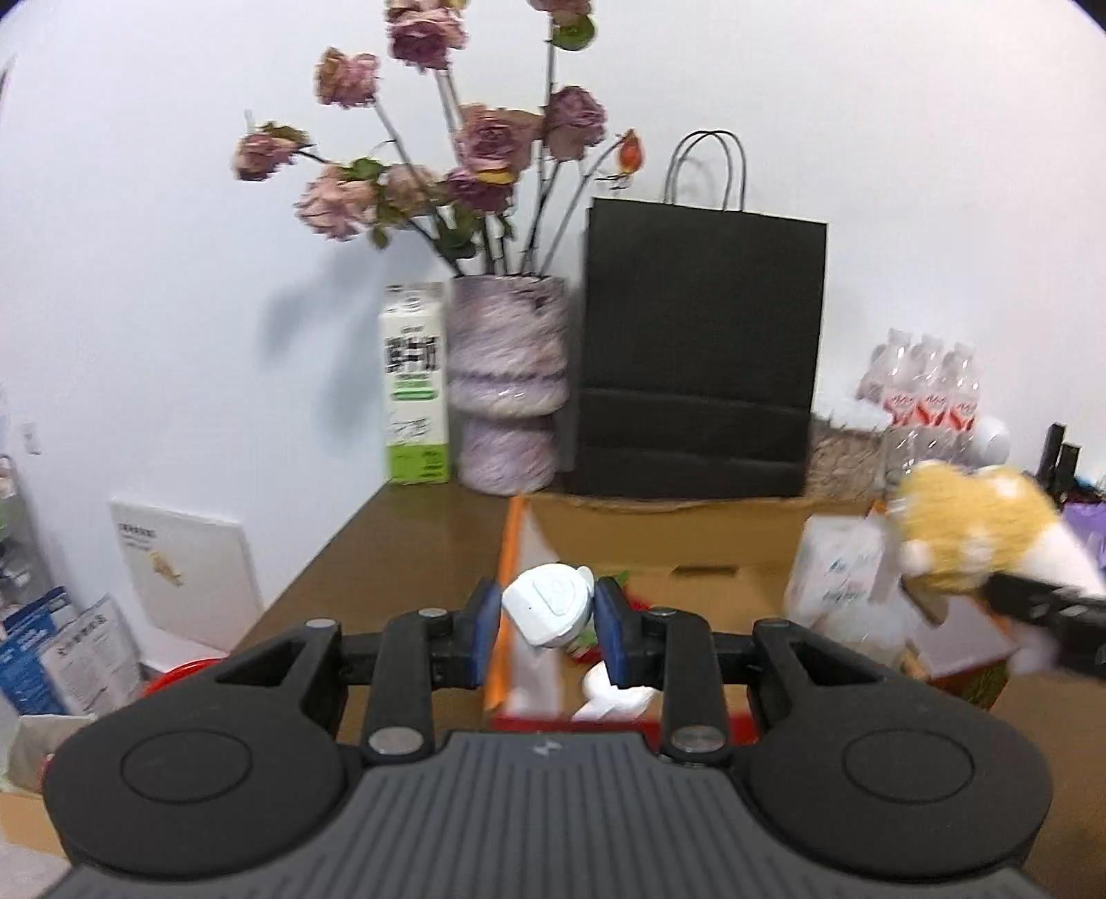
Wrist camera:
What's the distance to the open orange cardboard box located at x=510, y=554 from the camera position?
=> About 32.2cm.
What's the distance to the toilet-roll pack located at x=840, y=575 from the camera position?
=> About 32.6cm.
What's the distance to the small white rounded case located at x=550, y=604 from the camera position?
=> About 14.5cm.
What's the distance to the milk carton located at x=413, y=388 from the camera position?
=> About 57.3cm.
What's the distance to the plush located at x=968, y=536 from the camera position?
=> About 16.1cm.
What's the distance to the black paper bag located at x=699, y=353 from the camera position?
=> About 51.6cm.
